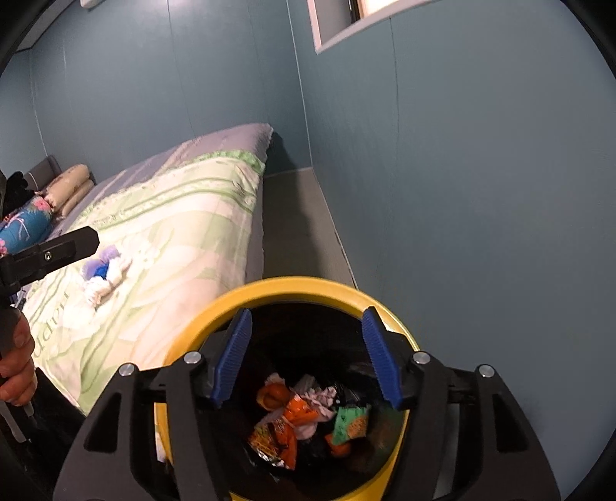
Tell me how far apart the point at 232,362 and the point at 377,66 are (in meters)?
0.455

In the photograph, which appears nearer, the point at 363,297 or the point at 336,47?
the point at 363,297

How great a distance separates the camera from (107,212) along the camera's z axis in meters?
0.686

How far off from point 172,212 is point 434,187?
1.792ft

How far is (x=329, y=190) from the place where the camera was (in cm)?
122.2

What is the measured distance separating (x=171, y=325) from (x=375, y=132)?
497 millimetres

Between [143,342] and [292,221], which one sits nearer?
[143,342]

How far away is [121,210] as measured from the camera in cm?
64.7

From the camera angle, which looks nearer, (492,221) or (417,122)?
(492,221)

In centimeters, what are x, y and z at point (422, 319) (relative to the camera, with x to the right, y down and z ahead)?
(21.0, 12.7, 38.7)

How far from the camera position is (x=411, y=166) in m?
0.325

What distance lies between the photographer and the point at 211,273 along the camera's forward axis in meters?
0.377

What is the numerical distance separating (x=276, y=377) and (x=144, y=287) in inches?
10.87

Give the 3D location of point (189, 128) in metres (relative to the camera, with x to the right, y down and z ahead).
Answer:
(-0.904, -0.929, 1.464)

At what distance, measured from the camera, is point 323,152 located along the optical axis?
3.755 feet

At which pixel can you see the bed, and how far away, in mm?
(185,215), 478 mm

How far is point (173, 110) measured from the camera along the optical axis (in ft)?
4.397

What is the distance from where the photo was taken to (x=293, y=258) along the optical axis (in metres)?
1.110
